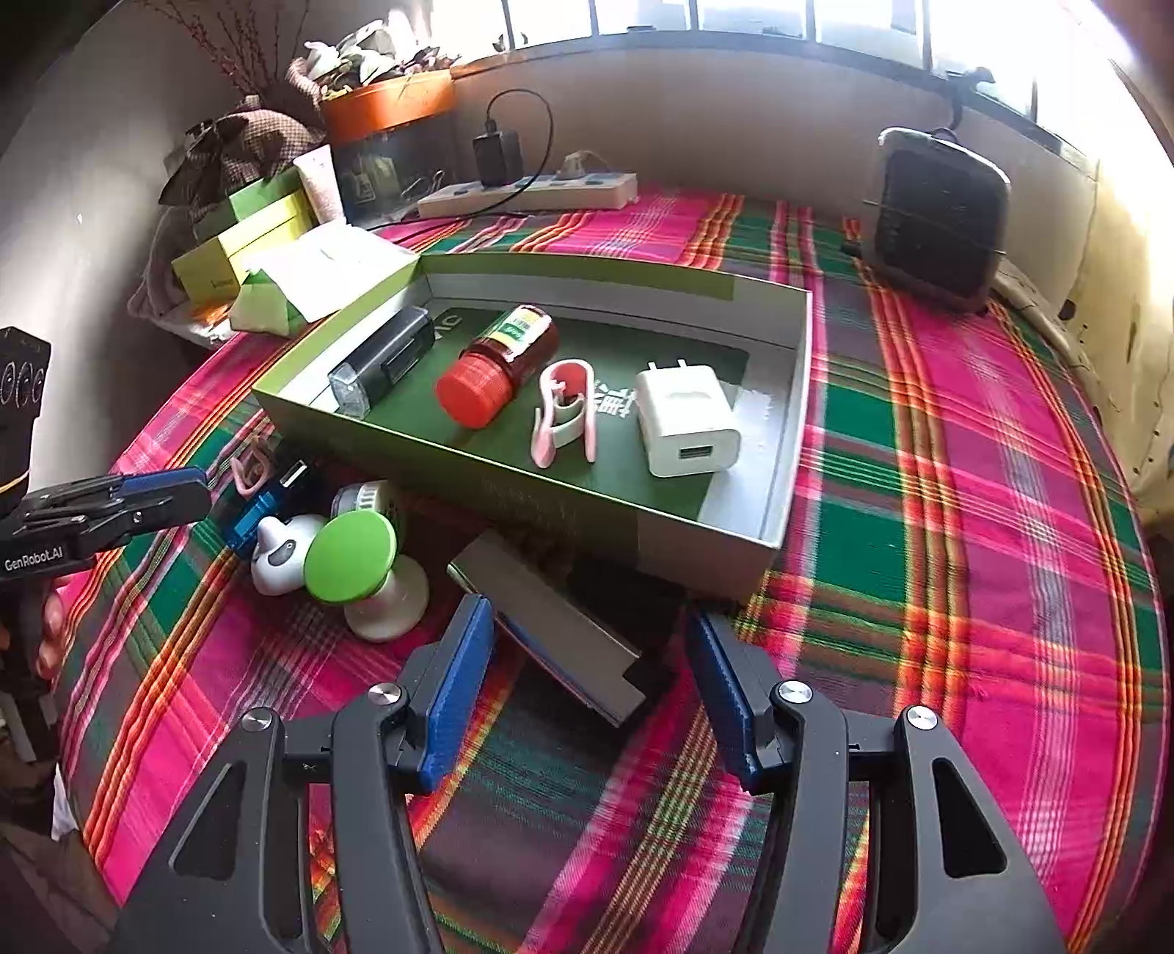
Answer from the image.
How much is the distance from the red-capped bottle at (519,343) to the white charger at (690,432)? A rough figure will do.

8 centimeters

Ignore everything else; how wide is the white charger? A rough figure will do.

3 centimeters

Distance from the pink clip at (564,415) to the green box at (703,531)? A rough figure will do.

9 centimeters

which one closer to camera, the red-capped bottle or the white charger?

the white charger

